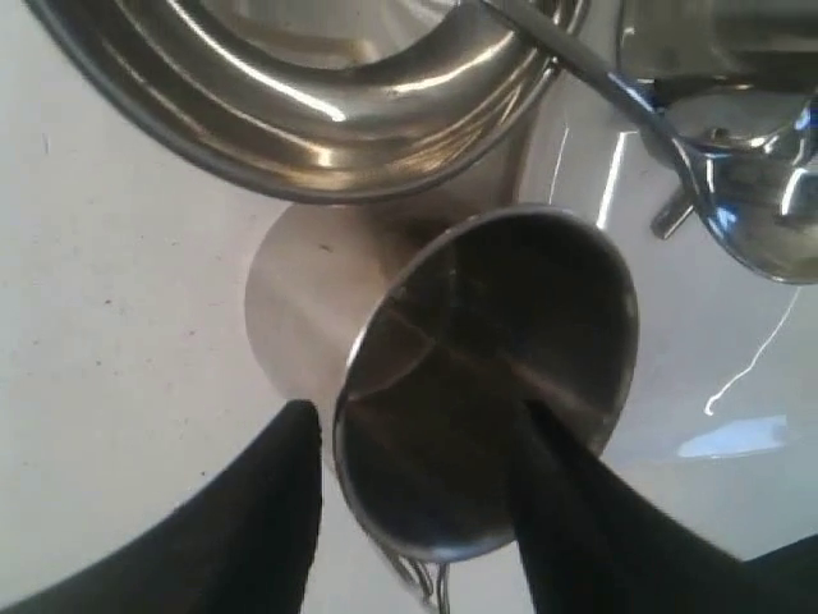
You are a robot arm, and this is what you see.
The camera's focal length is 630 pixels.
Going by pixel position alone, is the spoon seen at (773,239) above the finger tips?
yes
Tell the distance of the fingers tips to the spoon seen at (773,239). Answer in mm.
107 millimetres
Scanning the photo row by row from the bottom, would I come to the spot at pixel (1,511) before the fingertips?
yes
